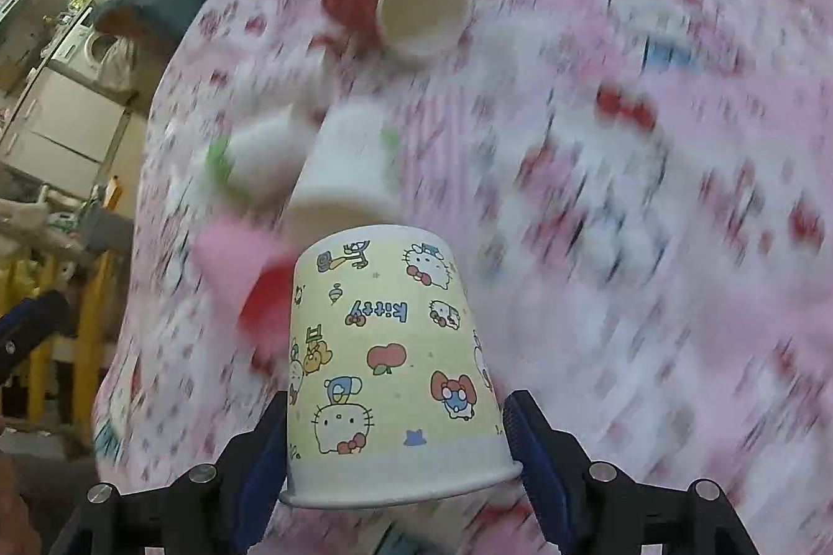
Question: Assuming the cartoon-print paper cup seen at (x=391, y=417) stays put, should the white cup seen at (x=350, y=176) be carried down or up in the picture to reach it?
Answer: down

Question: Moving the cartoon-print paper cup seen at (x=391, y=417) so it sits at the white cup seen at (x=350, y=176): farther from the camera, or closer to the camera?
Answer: farther

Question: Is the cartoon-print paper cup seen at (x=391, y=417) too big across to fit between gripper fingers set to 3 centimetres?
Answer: yes

